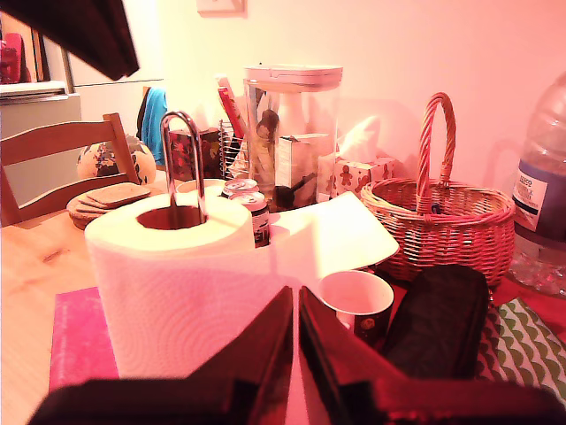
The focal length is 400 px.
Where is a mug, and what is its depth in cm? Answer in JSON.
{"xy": [360, 297], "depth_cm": 45.0}
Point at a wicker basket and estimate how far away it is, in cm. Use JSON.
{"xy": [469, 230], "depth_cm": 50.9}
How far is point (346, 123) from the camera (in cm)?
79.9
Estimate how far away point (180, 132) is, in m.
0.947
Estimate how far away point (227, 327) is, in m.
0.228
